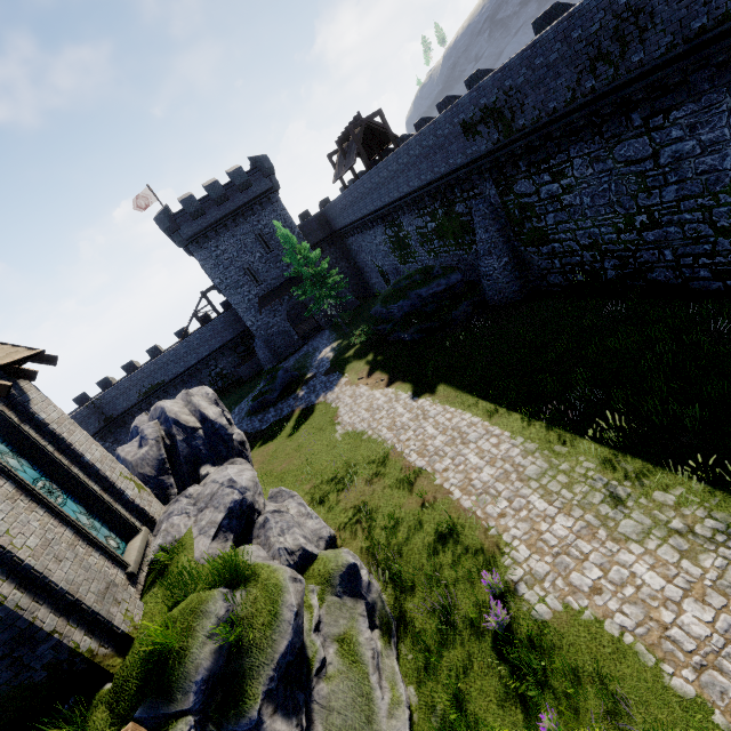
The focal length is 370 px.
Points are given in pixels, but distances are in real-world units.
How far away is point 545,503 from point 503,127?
15085mm

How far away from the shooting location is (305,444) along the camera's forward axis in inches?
754

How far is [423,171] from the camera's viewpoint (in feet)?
71.3

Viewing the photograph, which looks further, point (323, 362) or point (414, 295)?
point (323, 362)

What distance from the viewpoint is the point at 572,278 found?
18156mm

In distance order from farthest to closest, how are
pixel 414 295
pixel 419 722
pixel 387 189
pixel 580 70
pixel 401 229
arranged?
pixel 401 229
pixel 387 189
pixel 414 295
pixel 580 70
pixel 419 722

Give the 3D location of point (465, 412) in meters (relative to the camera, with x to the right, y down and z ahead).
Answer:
(4.03, 1.91, 14.73)

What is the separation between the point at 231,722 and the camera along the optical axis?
19.3ft

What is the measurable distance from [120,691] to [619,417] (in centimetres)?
1293

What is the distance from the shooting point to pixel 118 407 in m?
37.1

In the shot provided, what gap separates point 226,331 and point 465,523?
35004mm

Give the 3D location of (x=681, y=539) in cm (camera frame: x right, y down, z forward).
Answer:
(647, 357, 748)

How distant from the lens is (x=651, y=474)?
29.0ft

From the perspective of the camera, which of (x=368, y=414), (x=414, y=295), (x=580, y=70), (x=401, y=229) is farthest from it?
(x=401, y=229)

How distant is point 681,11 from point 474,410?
41.5 ft

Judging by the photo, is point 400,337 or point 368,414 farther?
point 400,337

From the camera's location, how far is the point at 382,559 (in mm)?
10539

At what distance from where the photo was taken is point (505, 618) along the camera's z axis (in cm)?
757

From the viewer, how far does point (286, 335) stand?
38.6 metres

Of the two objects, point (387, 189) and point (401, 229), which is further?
point (401, 229)

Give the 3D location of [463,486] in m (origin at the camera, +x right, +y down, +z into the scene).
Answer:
(3.10, 3.82, 11.59)

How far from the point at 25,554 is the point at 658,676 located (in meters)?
11.0

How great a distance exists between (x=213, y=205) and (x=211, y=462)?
28342 millimetres
